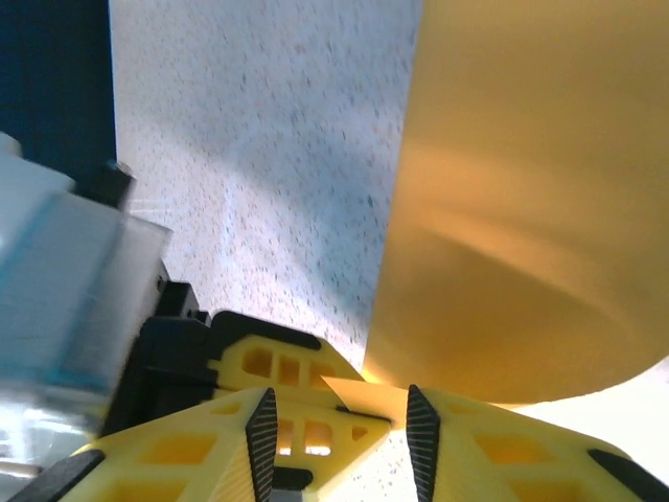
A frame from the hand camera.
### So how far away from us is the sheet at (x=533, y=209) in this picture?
12.2 centimeters

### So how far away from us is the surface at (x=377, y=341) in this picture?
18.4 centimeters

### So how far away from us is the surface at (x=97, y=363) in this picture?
6.3 centimeters

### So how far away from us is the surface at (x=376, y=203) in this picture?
17.5 centimeters

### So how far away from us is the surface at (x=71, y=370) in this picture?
6.0 centimeters

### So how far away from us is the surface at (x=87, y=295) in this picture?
6.8 centimeters

